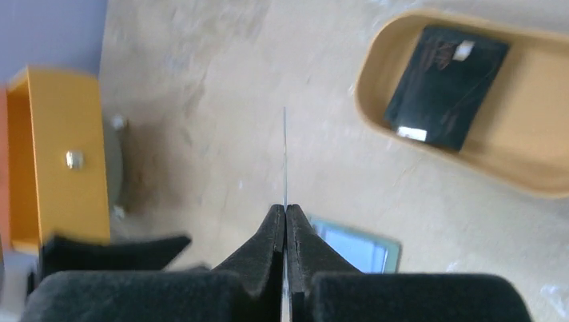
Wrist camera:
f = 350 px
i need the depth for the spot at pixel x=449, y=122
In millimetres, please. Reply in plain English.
The spot at pixel x=449, y=122 is at a depth of 273 mm.
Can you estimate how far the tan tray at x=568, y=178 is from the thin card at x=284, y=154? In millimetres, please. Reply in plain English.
The thin card at x=284, y=154 and the tan tray at x=568, y=178 sit about 262 mm from each other.
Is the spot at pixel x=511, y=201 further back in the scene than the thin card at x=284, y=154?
no
